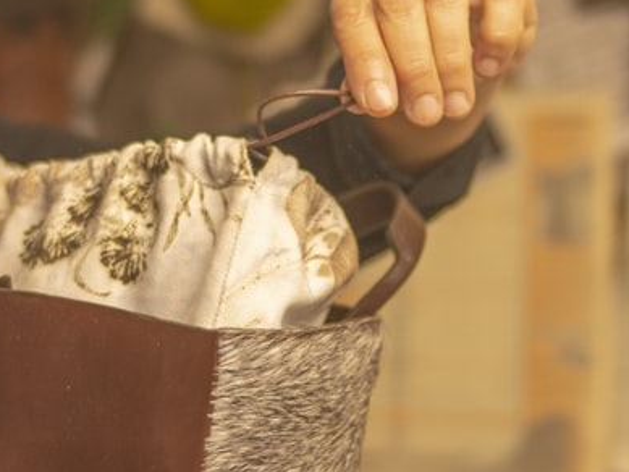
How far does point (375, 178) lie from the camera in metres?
0.81

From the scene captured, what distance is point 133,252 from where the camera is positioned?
67 cm

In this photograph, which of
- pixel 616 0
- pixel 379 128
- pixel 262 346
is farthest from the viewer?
pixel 616 0

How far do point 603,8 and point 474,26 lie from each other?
0.97 m

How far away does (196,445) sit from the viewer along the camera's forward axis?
62 cm

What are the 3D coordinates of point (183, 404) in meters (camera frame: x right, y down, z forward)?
(-0.05, 0.07, 0.62)

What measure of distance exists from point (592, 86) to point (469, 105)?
97cm

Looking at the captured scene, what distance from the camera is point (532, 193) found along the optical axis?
5.36ft

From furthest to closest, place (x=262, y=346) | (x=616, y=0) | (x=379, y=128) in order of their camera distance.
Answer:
(x=616, y=0) → (x=379, y=128) → (x=262, y=346)

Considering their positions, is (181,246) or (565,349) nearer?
(181,246)

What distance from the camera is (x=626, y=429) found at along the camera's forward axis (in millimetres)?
1621

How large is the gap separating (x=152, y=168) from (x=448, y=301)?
38.5 inches

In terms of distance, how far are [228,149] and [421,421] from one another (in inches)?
39.1

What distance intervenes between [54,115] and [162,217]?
42.9 inches

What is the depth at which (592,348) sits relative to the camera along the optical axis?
5.31 ft

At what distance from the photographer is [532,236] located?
163cm

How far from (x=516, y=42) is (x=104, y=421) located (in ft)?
0.76

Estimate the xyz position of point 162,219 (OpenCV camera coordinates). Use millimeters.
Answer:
(-64, -7, 674)

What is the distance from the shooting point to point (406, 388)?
1.64 metres

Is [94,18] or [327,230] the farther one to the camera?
[94,18]

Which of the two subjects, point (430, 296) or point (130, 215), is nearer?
point (130, 215)

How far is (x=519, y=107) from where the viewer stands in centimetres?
164

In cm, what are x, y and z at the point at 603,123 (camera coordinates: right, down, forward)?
(29, -11, 162)
